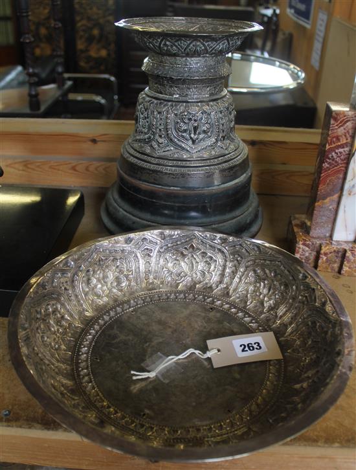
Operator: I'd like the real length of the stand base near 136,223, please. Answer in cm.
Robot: 19.7 cm
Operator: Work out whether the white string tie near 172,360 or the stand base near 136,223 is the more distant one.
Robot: The stand base
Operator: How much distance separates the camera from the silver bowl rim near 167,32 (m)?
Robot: 0.772 m
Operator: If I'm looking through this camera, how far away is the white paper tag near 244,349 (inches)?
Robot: 28.9 in
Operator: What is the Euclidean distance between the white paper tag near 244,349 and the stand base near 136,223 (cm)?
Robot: 22.3 cm
